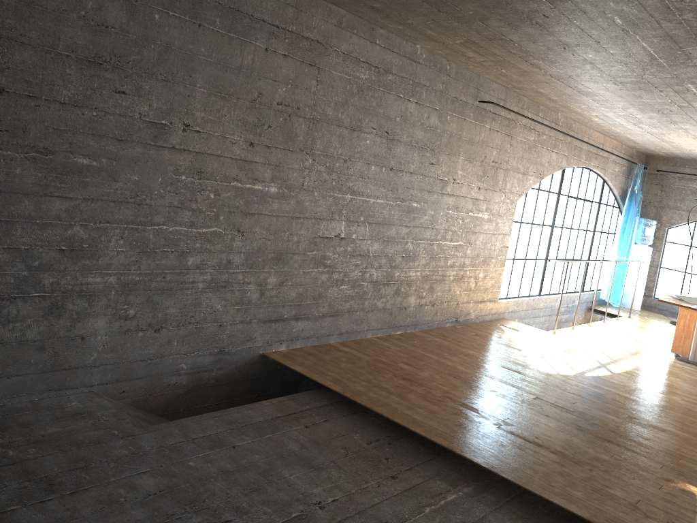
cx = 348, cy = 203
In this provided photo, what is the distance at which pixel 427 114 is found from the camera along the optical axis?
5.28 meters

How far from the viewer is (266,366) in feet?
14.2

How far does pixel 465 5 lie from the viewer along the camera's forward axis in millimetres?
3723

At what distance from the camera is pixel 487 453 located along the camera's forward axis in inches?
128

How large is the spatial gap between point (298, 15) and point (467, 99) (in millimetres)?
2259

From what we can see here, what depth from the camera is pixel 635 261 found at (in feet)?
28.7

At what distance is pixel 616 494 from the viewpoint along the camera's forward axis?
3.04 metres

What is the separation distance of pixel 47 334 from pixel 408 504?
201cm

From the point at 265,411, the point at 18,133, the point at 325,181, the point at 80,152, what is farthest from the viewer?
the point at 325,181

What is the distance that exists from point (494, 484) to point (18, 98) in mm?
3034

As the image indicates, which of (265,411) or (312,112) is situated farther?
(312,112)

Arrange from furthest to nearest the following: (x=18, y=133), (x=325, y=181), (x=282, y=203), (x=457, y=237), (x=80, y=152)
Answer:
(x=457, y=237)
(x=325, y=181)
(x=282, y=203)
(x=80, y=152)
(x=18, y=133)

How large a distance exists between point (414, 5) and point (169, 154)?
1.83 m

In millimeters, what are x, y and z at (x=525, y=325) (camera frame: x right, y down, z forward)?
(2036, 1401, 6899)

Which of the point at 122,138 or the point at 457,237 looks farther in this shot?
the point at 457,237

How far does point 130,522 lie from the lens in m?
2.28

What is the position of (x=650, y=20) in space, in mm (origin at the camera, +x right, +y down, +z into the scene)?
(1716, -1036, 3416)

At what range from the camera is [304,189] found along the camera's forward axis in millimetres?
4331

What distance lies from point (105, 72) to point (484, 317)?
16.2 ft

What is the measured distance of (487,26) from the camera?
4098 mm

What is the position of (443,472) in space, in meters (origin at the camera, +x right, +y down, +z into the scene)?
(0.49, 1.40, 3.13)

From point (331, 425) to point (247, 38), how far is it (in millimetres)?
2387
